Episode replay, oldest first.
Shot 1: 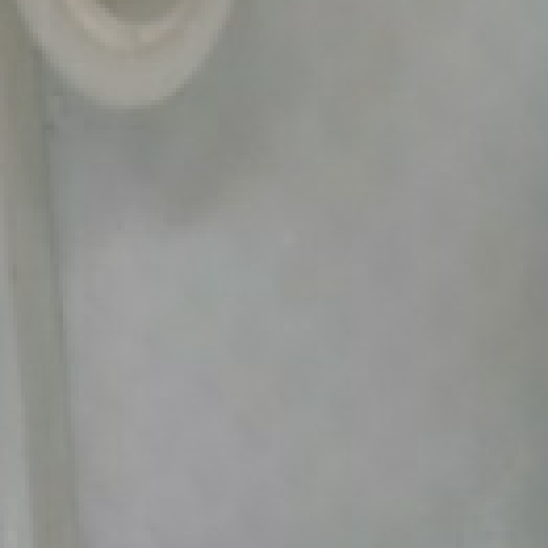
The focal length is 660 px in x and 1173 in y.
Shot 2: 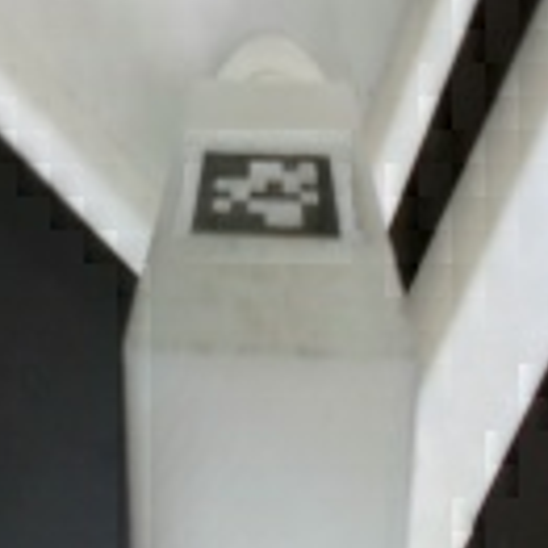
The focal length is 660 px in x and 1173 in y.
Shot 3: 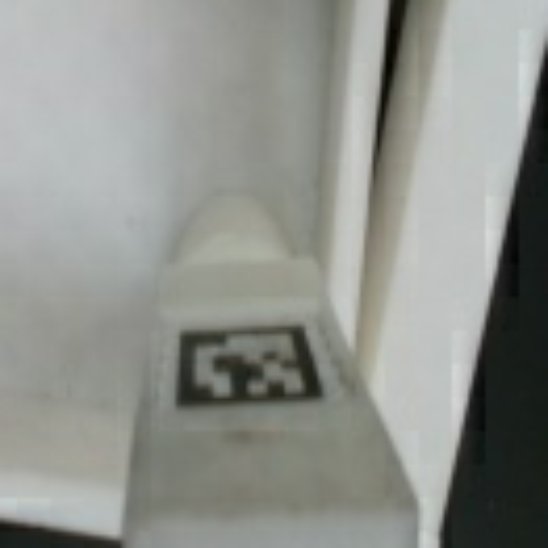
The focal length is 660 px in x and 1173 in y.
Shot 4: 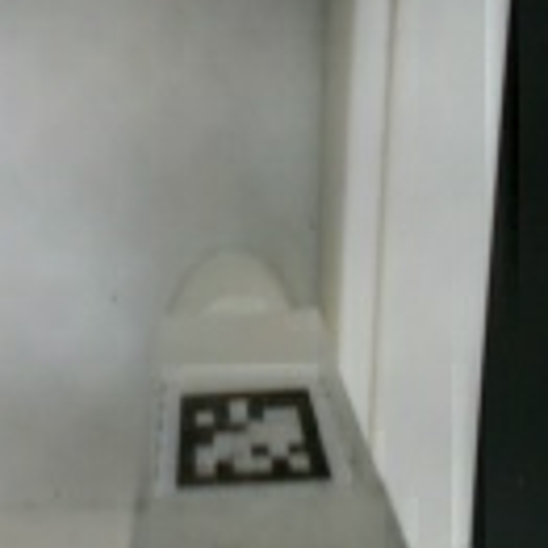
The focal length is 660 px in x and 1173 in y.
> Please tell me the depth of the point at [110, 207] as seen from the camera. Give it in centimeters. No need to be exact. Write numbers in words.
fifteen centimetres
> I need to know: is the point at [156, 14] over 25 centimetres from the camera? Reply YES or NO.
NO
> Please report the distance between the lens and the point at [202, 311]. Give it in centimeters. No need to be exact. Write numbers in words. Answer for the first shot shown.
twelve centimetres
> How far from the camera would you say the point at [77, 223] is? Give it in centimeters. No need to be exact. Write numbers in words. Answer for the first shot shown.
eleven centimetres
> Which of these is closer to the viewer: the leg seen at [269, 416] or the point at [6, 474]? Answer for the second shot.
the leg seen at [269, 416]
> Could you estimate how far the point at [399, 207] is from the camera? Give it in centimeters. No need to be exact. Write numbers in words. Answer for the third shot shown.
fourteen centimetres
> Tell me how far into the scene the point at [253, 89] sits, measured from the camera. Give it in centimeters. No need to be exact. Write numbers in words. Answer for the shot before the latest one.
sixteen centimetres
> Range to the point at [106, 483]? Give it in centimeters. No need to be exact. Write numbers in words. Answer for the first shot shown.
twelve centimetres
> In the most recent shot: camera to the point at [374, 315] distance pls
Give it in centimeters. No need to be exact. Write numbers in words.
thirteen centimetres
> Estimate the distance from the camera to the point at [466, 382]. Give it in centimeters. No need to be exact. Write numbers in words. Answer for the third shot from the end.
fifteen centimetres
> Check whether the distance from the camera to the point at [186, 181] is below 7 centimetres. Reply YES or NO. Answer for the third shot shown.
NO
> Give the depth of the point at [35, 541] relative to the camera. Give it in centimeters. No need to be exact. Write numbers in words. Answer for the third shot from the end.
eighteen centimetres
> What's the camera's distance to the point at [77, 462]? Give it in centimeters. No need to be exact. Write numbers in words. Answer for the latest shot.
fifteen centimetres
